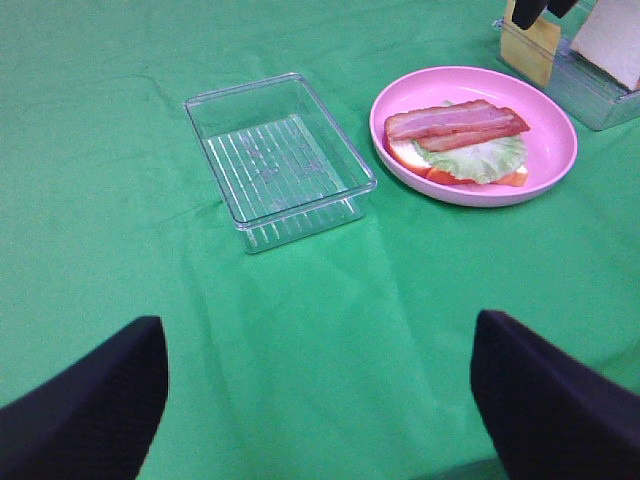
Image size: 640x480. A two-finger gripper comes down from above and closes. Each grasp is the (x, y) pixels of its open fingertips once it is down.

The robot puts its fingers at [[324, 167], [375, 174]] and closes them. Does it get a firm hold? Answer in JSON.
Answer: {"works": true}

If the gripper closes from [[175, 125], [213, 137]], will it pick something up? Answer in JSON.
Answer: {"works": true}

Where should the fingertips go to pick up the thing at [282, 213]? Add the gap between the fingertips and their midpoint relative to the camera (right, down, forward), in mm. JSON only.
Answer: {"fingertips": [[314, 157], [362, 148]], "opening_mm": 51, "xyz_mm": [20, -67, 504]}

